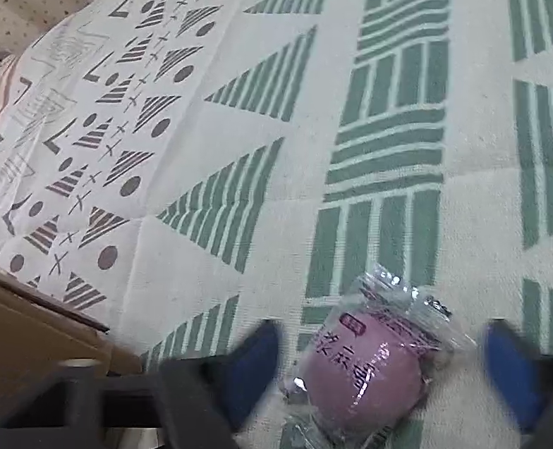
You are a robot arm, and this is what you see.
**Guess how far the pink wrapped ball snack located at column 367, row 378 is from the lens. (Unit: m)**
0.141

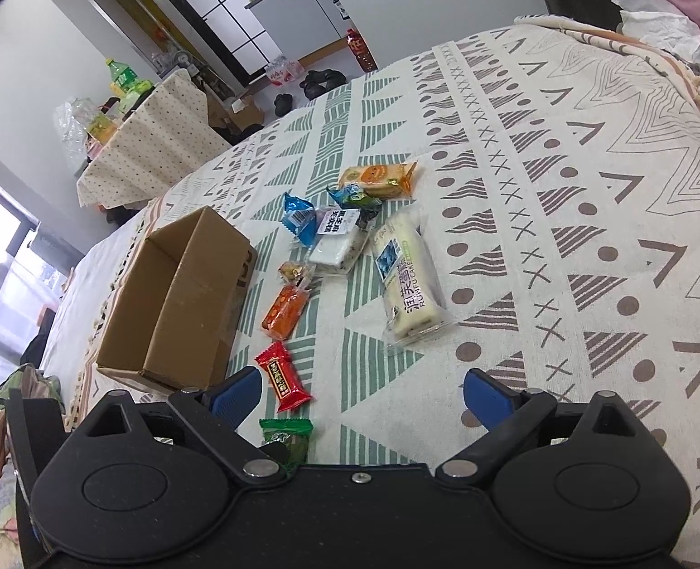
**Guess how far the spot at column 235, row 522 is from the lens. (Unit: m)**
0.042

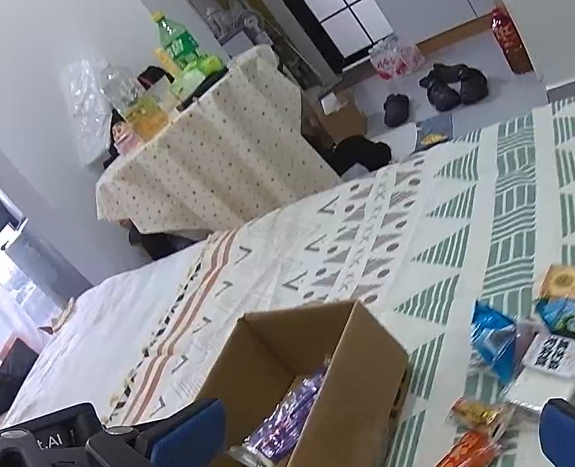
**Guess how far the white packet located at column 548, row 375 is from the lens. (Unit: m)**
0.283

